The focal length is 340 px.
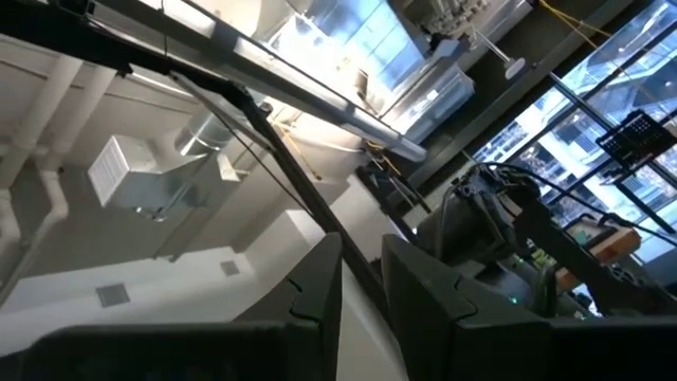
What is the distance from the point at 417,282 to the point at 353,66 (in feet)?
9.831

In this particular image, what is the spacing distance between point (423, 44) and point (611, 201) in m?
2.753

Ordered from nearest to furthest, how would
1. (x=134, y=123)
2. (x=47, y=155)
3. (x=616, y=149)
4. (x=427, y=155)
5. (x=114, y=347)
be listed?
(x=114, y=347) < (x=47, y=155) < (x=134, y=123) < (x=616, y=149) < (x=427, y=155)

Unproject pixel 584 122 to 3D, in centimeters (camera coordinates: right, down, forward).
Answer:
(285.1, -77.6, 390.8)

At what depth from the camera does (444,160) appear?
4.796m

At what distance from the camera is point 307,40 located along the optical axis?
2276mm

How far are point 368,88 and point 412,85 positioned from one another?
65.2 cm

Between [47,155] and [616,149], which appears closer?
[47,155]

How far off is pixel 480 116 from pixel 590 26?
58.87 inches

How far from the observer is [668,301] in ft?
1.720

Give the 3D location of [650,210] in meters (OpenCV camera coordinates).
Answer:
(3.316, 0.215, 3.591)

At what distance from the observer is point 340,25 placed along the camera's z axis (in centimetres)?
233.4

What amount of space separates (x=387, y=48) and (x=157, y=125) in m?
1.952

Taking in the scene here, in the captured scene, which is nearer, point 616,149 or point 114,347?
point 114,347

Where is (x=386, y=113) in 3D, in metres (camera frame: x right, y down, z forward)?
(0.555, -0.845, 3.821)

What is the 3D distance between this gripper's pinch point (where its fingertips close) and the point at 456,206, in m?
0.223

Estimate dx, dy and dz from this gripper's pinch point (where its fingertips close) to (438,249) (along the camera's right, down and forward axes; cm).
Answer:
(8.1, 3.5, 20.0)

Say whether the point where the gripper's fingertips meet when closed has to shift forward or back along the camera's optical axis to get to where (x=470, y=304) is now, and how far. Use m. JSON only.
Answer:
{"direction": "back", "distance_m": 0.045}

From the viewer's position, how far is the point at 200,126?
2.482 m

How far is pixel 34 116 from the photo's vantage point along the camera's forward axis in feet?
6.059

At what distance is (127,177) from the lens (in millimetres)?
2268

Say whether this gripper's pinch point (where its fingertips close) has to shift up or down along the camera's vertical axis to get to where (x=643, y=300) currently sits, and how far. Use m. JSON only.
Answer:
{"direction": "down", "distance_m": 0.152}

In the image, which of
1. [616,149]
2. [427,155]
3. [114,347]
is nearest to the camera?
[114,347]

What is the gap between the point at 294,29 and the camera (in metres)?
2.122

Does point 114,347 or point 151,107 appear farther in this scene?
point 151,107

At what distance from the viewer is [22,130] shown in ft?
6.126

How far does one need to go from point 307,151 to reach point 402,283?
3676 millimetres
